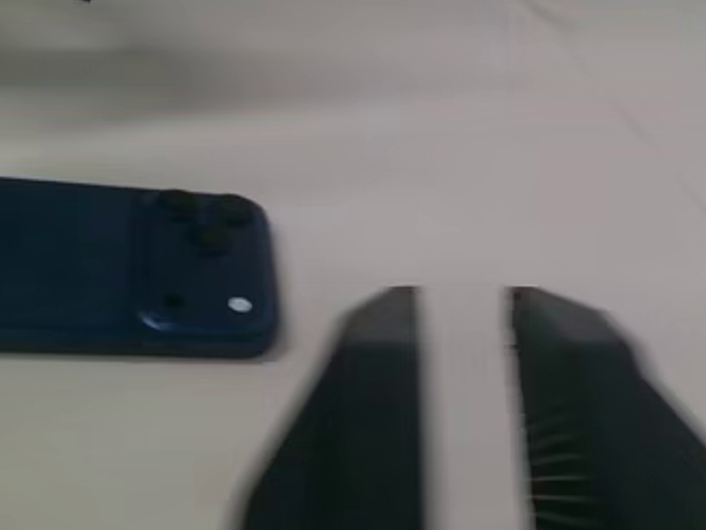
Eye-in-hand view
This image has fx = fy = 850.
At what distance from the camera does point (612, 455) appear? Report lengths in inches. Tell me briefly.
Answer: The camera is separated from point (612, 455) by 2.6 inches.
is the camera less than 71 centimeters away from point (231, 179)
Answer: Yes.
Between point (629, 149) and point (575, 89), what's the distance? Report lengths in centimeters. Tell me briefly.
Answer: The distance from point (629, 149) to point (575, 89) is 6.4 centimeters.
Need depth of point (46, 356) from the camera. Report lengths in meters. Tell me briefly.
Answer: The estimated depth of point (46, 356) from the camera is 0.239 meters.
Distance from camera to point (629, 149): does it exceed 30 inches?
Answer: No.
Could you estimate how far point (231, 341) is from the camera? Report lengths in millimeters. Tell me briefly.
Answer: Relative to the camera, point (231, 341) sits at a depth of 250 millimeters.
